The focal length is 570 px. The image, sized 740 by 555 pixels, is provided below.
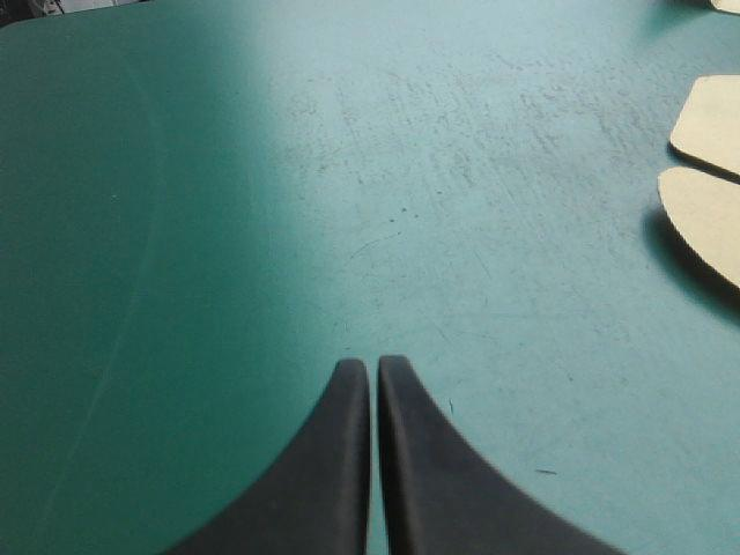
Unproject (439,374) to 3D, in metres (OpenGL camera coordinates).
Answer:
(0.039, -0.065, -0.298)

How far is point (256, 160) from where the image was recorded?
0.434m

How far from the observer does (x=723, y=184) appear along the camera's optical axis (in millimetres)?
385

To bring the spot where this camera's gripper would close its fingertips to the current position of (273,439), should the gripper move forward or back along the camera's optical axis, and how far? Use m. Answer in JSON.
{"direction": "forward", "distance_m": 0.158}

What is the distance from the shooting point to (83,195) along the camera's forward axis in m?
0.414

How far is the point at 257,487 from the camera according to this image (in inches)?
2.88

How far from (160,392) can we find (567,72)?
41.0cm

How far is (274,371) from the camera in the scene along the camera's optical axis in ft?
0.998

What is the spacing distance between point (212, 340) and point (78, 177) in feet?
0.651

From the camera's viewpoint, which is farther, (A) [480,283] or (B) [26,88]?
(B) [26,88]

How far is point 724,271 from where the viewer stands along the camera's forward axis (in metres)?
0.332

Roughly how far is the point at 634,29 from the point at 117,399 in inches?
20.92

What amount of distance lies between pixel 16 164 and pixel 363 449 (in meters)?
0.453

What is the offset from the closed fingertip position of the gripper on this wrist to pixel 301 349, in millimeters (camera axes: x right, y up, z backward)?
(-37, -24, -193)

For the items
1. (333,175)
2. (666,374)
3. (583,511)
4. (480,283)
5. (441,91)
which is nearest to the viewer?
(583,511)

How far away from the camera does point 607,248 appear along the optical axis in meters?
0.352

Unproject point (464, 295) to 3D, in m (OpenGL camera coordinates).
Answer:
(0.058, -0.027, -0.333)

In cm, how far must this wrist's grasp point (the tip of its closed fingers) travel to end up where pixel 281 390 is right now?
18.7

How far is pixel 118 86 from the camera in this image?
0.520m

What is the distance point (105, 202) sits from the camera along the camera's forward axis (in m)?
0.408

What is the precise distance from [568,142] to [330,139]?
180mm

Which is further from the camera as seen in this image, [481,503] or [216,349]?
[216,349]

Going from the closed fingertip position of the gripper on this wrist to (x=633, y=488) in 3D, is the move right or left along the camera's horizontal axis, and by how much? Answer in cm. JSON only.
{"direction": "right", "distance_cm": 11.6}

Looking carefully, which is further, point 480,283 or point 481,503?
point 480,283

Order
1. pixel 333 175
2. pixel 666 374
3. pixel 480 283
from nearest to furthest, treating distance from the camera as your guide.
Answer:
1. pixel 666 374
2. pixel 480 283
3. pixel 333 175

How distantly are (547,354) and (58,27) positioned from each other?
1.961 ft

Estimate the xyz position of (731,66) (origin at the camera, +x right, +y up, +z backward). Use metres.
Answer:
(0.307, 0.153, -0.485)
